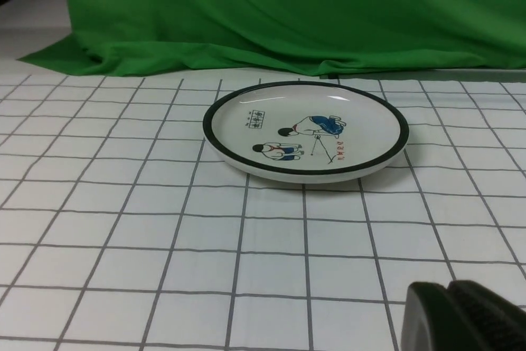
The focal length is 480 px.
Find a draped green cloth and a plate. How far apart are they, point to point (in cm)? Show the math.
Draped green cloth: pixel (137, 37), depth ~ 61.6 cm
Plate: pixel (301, 132), depth ~ 46.2 cm
Gap in the image plane ~ 24.4 cm
Depth gap = 61.6 - 46.2 = 15.4 cm
Distance = sqrt(gap in the image plane**2 + depth gap**2) = sqrt(24.4**2 + 15.4**2) = 28.9 cm
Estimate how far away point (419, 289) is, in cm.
11.0
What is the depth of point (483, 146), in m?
0.451
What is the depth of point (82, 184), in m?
0.400
